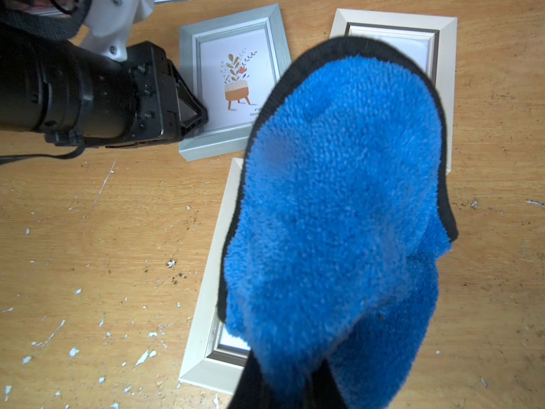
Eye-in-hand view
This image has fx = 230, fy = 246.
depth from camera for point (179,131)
~20.6 cm

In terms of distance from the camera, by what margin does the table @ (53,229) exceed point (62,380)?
~5.2 cm

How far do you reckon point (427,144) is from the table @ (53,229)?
~36.8 cm

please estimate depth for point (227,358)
~20.1 cm

